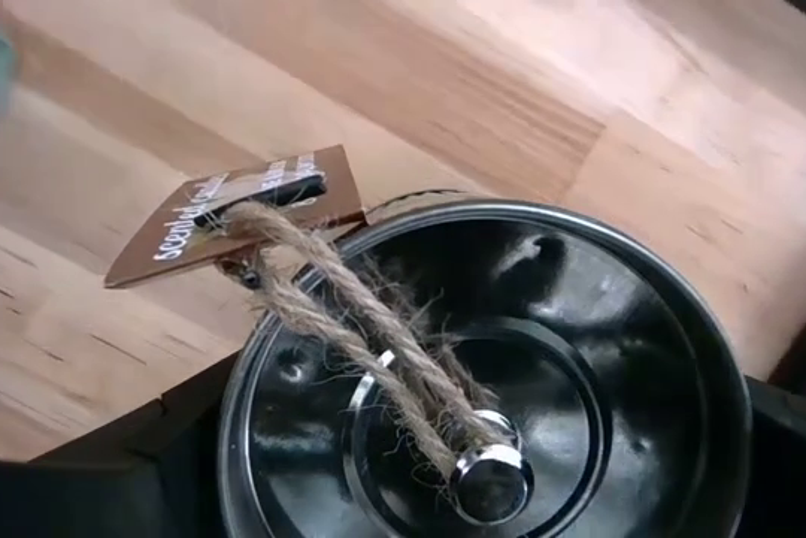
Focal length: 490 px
1. As the wrist camera sees it, which direction, left or right, brings the gripper toward contact with the brown tag near (x=203, y=244)?
[A] left [B] right
A
2. Which direction, left or right, would you tug the silvery lidded candle holder near (x=530, y=329) to get it nearer the middle of the image?
[A] left [B] right
A
3. If this photo were cut into a left photo and a right photo, which one, right or left, would the silvery lidded candle holder near (x=530, y=329) mostly be missing from?
[A] left [B] right
A
